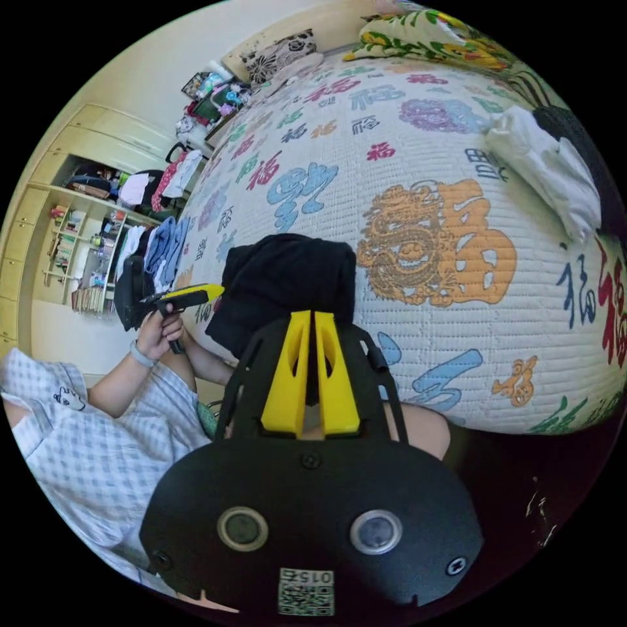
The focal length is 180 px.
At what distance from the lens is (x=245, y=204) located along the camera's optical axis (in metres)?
0.36

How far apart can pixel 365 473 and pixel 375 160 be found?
330 mm

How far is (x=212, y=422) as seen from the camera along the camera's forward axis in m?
0.34

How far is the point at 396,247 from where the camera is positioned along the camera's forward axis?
0.18 meters

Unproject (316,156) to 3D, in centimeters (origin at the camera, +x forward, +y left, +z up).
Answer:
(26.5, -1.1, 30.2)

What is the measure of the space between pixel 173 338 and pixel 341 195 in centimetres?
38.4

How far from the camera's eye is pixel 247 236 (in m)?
0.34

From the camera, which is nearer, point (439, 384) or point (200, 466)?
point (200, 466)

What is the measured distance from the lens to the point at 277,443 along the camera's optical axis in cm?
4.8

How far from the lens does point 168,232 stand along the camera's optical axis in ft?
1.74

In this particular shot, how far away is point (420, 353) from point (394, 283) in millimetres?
75

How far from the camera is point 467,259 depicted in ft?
0.46

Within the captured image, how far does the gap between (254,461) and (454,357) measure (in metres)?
0.18

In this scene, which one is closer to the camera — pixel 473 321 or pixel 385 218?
pixel 473 321

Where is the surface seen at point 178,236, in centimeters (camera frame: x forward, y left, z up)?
(57.2, 52.2, 32.3)

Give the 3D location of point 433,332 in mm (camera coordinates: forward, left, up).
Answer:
(152, -118, -14)

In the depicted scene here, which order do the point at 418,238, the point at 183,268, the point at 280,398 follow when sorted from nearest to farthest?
the point at 280,398
the point at 418,238
the point at 183,268

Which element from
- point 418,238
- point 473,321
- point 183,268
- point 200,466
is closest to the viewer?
point 200,466

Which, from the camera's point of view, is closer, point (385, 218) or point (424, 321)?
point (424, 321)

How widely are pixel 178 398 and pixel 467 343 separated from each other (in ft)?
1.70

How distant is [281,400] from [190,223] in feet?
2.71

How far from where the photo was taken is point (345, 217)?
0.22 metres

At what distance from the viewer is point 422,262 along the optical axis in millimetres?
165
